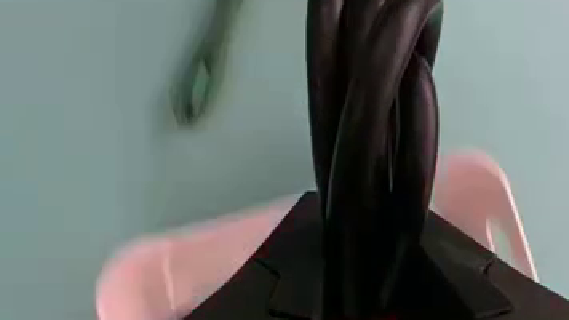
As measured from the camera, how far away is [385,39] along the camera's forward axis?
0.079 metres

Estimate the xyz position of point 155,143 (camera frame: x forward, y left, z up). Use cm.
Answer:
(30.4, 7.3, 1.0)

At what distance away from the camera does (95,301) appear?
296mm

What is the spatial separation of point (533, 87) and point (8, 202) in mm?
326

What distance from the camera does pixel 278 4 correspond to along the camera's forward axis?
31.7 centimetres

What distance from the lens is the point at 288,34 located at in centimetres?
31.5

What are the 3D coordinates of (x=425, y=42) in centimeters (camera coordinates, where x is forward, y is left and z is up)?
(8.6, -2.4, 2.0)

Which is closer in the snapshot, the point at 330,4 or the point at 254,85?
the point at 330,4

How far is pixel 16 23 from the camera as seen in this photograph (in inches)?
12.05

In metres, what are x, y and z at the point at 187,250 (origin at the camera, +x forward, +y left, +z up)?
(0.299, 0.054, -0.050)

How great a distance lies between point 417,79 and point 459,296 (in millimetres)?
35

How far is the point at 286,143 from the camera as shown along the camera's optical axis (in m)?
0.310

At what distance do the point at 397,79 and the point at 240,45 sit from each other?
0.242m

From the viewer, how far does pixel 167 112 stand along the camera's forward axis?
306mm

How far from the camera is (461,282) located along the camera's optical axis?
0.219 ft

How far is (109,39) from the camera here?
31.0 cm

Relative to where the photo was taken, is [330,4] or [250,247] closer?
[330,4]

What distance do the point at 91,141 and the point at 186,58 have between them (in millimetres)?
72

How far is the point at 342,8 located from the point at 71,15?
0.267m

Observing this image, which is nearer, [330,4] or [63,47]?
[330,4]

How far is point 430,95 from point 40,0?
11.55 inches
